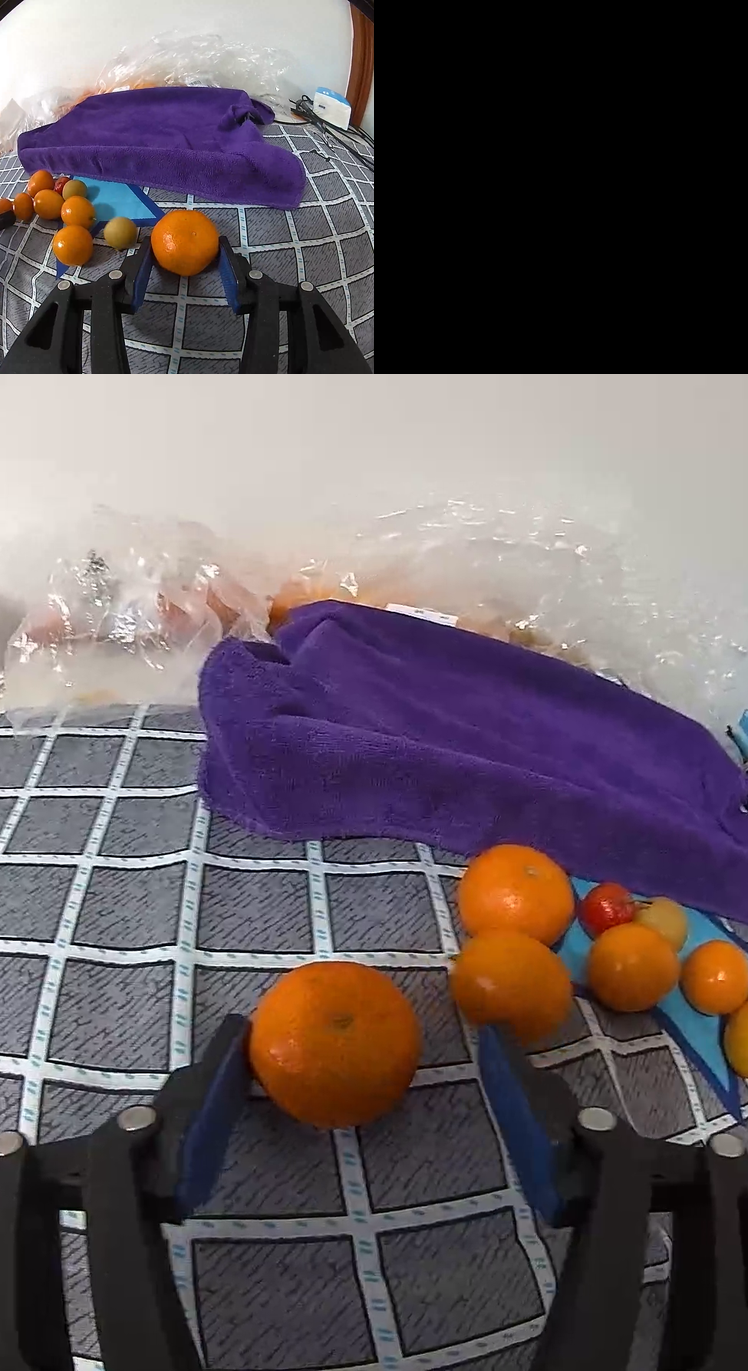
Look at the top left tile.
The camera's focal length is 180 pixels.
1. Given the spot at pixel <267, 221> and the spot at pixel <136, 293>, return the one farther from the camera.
spot at pixel <267, 221>
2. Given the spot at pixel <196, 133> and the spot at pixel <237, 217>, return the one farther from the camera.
spot at pixel <196, 133>
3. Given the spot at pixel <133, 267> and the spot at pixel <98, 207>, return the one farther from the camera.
spot at pixel <98, 207>
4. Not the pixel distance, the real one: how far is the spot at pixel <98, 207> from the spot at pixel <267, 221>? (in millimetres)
151
